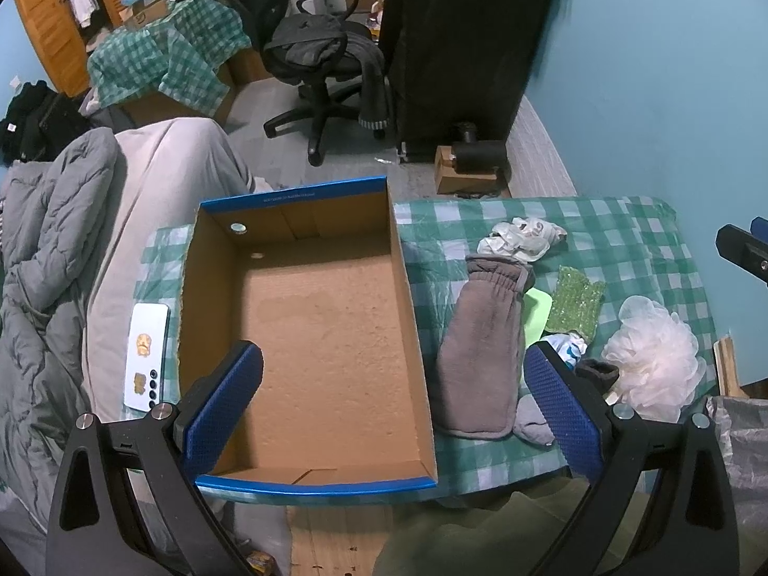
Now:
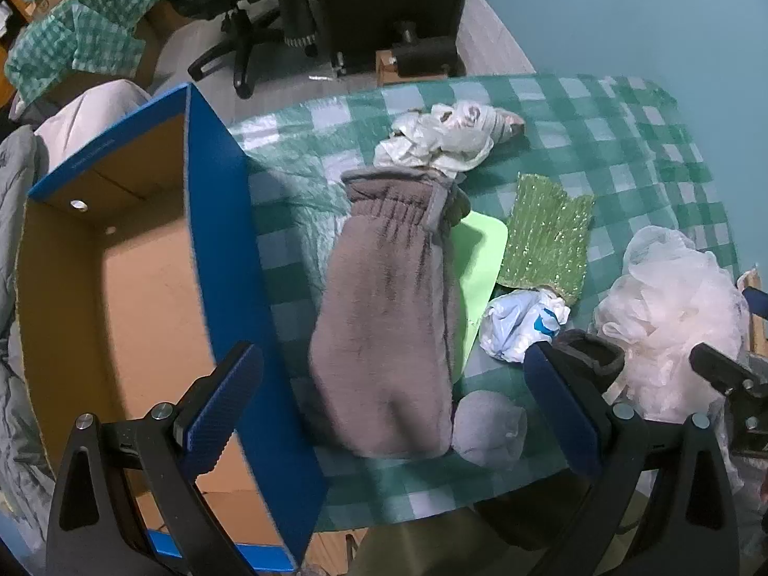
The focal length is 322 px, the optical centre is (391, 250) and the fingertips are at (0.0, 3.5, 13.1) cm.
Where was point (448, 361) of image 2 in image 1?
[517, 370]
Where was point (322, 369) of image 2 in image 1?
[447, 367]
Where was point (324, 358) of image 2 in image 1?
[450, 360]
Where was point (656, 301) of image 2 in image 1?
[637, 338]
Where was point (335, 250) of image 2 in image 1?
[463, 297]
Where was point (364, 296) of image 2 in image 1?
[479, 325]
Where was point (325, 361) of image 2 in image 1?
[451, 361]
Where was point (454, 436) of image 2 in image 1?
[516, 420]
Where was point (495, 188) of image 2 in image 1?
[545, 274]
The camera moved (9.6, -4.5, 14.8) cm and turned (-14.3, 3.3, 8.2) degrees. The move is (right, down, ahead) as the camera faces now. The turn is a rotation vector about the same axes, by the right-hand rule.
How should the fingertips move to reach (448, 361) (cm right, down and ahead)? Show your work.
In image 1: (517, 370)
Lens distortion: too large to triangulate
Estimated depth ~ 21.0 cm
Right of the camera ~ 4.0 cm
Down from the camera ~ 7.6 cm
Offset = (right, down, depth) - fingertips = (4.0, 7.6, 21.0) - (0.0, 3.5, 13.1) = (4.0, 4.1, 7.9) cm
Between the fingers? no
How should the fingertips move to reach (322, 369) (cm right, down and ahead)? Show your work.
In image 1: (447, 367)
Lens distortion: too large to triangulate
Estimated depth ~ 19.8 cm
Right of the camera ~ -4.5 cm
Down from the camera ~ 7.9 cm
Offset = (right, down, depth) - fingertips = (-4.5, 7.9, 19.8) - (0.0, 3.5, 13.1) = (-4.5, 4.4, 6.7) cm
Between the fingers? no
